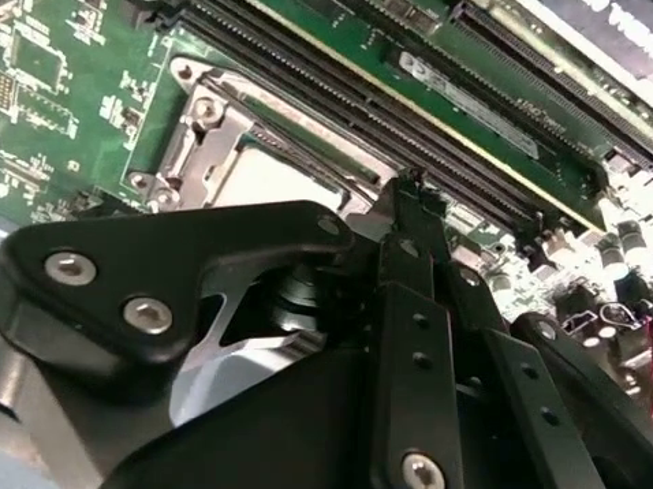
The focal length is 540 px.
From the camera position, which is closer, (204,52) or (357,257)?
(357,257)

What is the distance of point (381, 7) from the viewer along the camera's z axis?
5.93 inches

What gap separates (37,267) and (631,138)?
151mm

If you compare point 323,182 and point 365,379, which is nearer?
point 365,379

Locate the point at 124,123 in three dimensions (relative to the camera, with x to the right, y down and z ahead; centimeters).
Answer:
(-7.2, -4.3, 19.9)

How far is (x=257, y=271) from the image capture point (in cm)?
9.8

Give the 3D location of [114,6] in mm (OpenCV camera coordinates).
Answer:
(-65, -73, 169)

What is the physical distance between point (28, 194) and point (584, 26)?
229 millimetres

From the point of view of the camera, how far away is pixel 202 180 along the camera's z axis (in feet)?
0.65

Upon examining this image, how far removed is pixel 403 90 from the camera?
13.4 centimetres

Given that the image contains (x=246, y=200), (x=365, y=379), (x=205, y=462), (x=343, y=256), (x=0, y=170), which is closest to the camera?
(x=205, y=462)

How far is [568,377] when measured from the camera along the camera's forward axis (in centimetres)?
10.3

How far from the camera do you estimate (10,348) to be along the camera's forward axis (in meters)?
0.07

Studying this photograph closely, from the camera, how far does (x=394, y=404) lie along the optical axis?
0.07 meters

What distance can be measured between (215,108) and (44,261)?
113 millimetres

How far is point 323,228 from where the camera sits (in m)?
0.11

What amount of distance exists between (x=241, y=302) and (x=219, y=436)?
4.4 centimetres

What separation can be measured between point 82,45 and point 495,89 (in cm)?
13.3

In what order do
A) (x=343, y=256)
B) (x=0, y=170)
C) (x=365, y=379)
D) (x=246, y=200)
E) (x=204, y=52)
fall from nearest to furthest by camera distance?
(x=365, y=379) < (x=343, y=256) < (x=204, y=52) < (x=246, y=200) < (x=0, y=170)

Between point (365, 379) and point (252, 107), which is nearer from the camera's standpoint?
point (365, 379)

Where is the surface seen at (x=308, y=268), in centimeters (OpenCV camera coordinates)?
(-0.3, 0.5, 10.7)

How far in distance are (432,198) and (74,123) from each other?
5.41 inches

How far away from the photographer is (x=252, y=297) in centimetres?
10.9
